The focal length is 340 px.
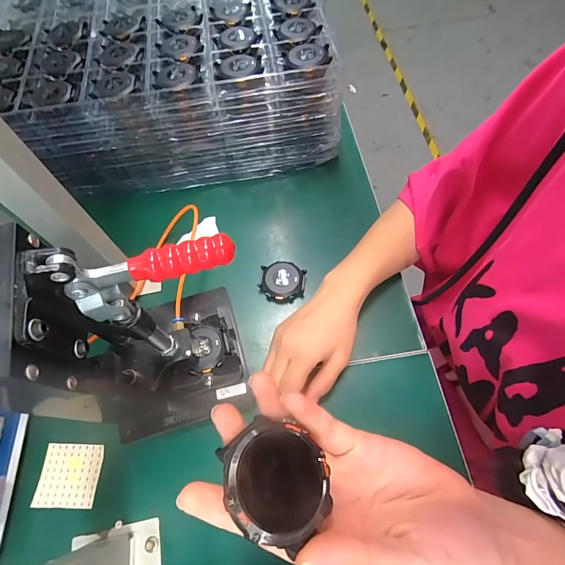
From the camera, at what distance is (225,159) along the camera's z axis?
0.464m

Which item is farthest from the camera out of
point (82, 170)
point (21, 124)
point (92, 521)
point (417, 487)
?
point (82, 170)

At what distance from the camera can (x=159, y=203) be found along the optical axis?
50.9 cm

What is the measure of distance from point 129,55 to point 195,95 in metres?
0.109

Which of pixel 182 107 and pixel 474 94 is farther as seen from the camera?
pixel 474 94

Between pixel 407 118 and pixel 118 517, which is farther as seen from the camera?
pixel 407 118

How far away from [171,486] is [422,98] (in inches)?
70.55

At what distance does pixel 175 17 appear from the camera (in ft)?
1.439

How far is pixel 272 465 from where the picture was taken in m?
0.156

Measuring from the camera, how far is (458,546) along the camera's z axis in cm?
14.7

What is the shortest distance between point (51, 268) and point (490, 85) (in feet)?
6.554

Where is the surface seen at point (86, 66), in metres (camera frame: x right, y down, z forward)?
(-0.227, -0.250, 0.399)

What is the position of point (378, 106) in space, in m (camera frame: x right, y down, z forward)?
(0.438, -0.805, 1.573)

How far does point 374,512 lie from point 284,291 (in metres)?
0.257

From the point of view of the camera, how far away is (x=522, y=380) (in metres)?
0.273

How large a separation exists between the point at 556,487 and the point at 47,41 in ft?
2.220

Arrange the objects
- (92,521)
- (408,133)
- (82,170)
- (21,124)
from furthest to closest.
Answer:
(408,133) > (82,170) > (21,124) > (92,521)

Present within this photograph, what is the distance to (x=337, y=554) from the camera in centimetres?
13.9

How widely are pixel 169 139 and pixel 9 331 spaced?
1.040 ft

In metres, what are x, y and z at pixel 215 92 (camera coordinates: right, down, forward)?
(-0.075, -0.212, 0.385)

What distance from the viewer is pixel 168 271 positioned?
20.2cm

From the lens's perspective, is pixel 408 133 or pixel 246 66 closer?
pixel 246 66

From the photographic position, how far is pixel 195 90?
1.245 feet
